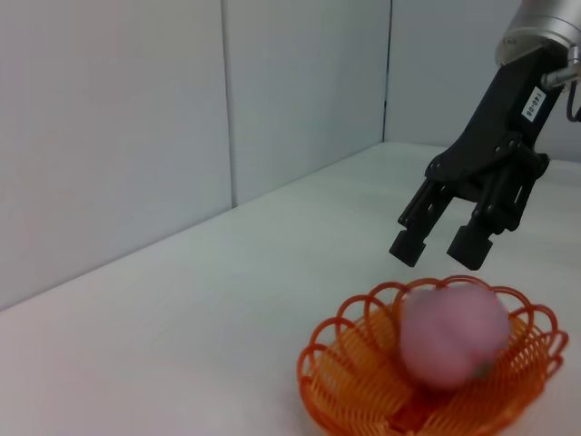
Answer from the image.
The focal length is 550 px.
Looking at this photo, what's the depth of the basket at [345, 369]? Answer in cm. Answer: 32.2 centimetres
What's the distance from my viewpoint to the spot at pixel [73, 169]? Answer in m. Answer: 0.451 metres
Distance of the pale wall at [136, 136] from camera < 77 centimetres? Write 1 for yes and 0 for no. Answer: 1
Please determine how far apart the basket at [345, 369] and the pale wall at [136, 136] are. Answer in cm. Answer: 28.9 centimetres
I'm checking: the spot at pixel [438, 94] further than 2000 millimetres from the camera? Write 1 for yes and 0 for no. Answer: 0
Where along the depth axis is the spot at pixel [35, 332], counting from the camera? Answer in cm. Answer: 40.0 centimetres
